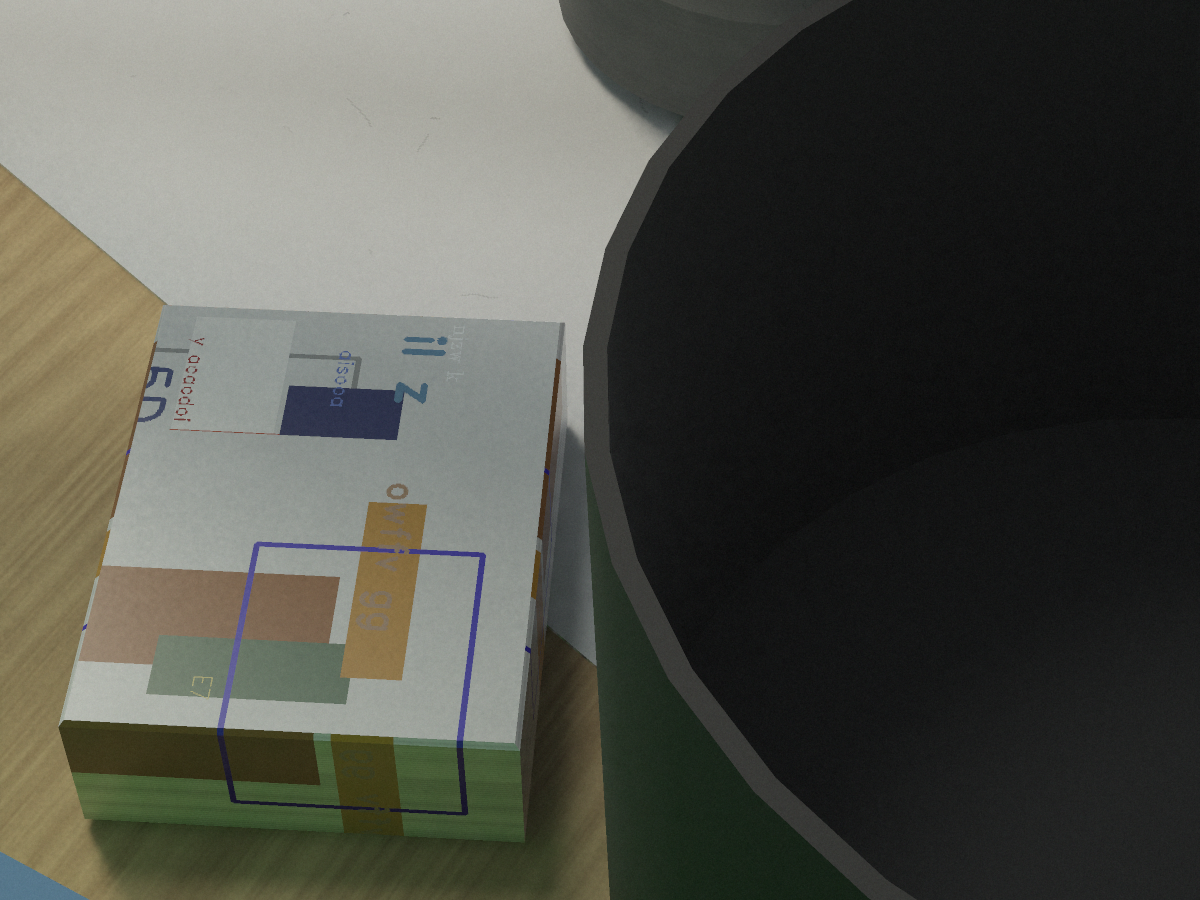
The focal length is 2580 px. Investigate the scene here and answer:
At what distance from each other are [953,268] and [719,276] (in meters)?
0.062

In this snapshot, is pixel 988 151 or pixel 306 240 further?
pixel 306 240

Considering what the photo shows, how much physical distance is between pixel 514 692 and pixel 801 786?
0.165ft

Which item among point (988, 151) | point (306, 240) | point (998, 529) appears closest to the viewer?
point (988, 151)

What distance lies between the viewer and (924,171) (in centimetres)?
40.1

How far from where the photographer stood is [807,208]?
387 millimetres

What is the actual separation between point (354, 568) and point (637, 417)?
0.239 feet

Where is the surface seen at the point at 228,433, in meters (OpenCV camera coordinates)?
(-0.062, -0.003, 0.429)

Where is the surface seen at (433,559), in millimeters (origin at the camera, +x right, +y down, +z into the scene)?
(-26, 17, 411)

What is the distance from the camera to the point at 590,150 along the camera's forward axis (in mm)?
514

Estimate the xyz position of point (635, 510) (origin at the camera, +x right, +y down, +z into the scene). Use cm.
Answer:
(0.5, 0.9, 36.8)

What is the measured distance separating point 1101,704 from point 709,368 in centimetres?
9.1

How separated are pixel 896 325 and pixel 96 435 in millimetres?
147

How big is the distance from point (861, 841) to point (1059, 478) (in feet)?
0.276

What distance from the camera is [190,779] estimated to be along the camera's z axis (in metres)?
0.400

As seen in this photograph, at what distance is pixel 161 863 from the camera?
407 mm

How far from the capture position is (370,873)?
405mm

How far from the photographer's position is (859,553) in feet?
1.446

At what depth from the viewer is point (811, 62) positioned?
0.366 meters

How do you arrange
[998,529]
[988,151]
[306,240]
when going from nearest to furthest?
[988,151] < [998,529] < [306,240]

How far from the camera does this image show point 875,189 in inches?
15.63

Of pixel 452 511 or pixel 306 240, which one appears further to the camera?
pixel 306 240
